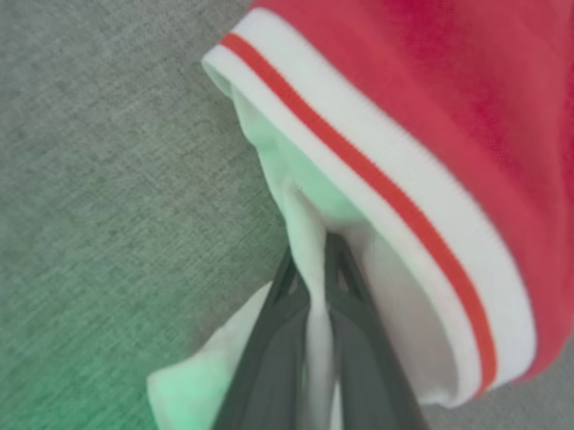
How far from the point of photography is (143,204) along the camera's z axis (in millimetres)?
102

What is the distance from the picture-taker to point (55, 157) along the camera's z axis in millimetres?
96

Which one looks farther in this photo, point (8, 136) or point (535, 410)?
point (535, 410)

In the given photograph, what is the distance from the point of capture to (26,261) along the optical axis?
3.66 inches

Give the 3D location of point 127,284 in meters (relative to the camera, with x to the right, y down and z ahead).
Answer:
(-0.040, 0.017, 0.100)

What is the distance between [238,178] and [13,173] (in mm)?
54

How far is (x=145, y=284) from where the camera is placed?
3.97 inches

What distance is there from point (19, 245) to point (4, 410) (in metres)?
0.037

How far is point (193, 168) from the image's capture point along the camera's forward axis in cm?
10.6

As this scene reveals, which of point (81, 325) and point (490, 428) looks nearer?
point (81, 325)

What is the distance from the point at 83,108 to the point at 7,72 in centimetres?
1.8

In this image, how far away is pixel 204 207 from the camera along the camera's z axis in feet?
0.350

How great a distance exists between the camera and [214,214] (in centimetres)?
10.7

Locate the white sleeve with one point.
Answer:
(296, 179)

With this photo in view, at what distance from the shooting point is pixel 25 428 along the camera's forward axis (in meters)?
0.092

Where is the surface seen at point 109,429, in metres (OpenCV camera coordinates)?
(-0.043, 0.052, 0.097)
